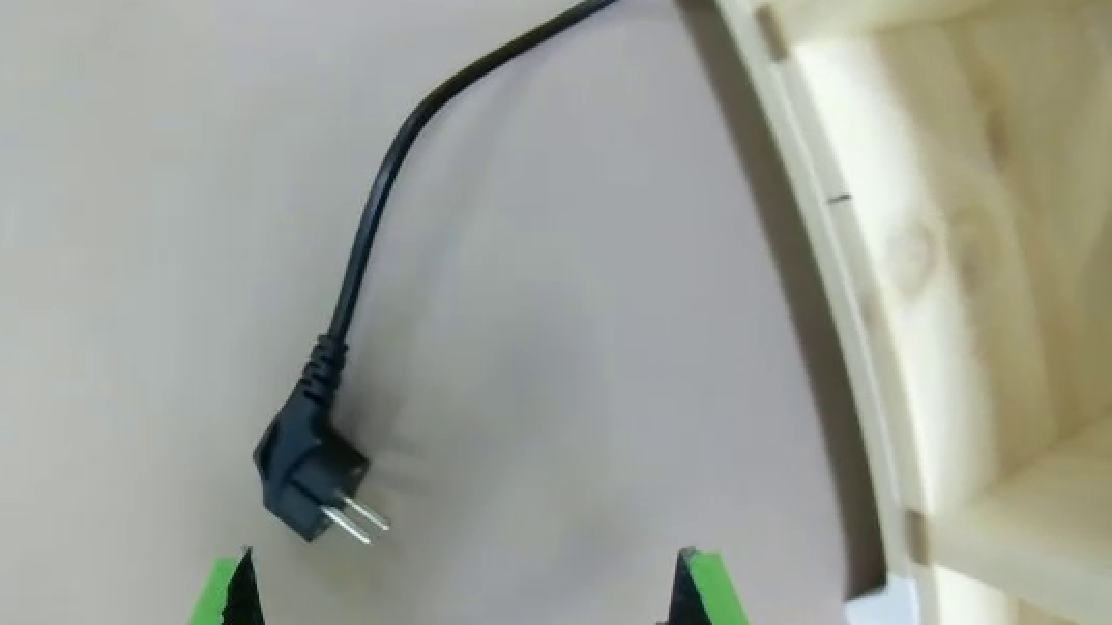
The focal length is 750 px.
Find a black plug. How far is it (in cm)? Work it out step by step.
Position in the image: (313, 472)
Opposite edges: (256, 461), (344, 439)
Size in pixels = sqrt((344 - 256)**2 + (461 - 439)**2) = 91 px
Actual size ~ 3.2 cm
Distance = focal length * actual size / size in pixels = 750 * 3.2 / 91 = 26.4 cm
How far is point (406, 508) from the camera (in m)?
0.278
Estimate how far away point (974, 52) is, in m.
0.220
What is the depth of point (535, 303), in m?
0.280
